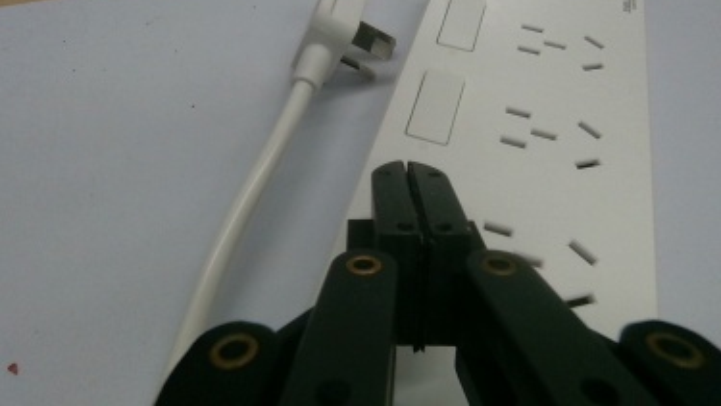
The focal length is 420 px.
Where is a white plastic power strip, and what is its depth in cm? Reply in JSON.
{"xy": [518, 110], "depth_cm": 13.9}
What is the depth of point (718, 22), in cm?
20.3
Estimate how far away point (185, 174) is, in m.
0.15
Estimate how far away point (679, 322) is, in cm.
12.9
